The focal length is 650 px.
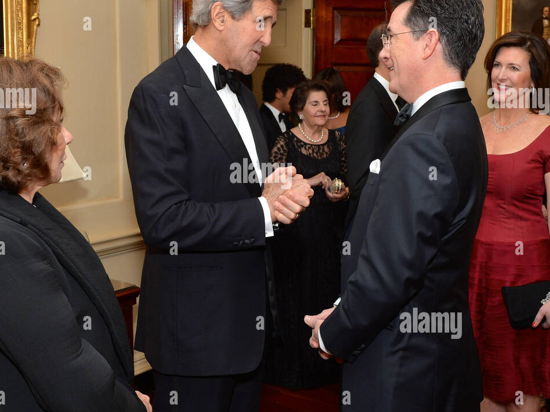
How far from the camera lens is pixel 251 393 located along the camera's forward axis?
2303mm

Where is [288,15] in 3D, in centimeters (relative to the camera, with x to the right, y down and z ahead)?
(12, -165, 561)

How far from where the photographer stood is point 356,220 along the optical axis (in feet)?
6.24

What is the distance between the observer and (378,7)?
18.5 ft

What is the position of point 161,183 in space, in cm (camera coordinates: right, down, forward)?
(-35, -7, 201)

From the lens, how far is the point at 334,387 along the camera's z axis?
446cm

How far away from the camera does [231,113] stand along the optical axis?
2.29m

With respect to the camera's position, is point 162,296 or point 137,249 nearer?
point 162,296

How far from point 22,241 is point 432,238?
997 millimetres

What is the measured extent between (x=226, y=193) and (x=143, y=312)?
522mm

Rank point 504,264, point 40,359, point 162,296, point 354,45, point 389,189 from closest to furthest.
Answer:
point 40,359
point 389,189
point 162,296
point 504,264
point 354,45

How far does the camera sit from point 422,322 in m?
1.75

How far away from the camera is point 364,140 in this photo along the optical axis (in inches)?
125

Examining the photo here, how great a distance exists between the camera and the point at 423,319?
5.75 feet

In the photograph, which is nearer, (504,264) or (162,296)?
(162,296)

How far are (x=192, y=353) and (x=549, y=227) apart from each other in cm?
158

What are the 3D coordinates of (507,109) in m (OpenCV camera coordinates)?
(0.99, -0.42, 2.80)

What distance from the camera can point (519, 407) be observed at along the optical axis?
274 cm

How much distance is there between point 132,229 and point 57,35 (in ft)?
4.16

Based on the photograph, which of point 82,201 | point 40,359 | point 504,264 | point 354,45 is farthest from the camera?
point 354,45

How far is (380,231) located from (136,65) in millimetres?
2810

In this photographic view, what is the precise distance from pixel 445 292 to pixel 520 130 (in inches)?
47.6

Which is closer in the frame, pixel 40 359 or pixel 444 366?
pixel 40 359
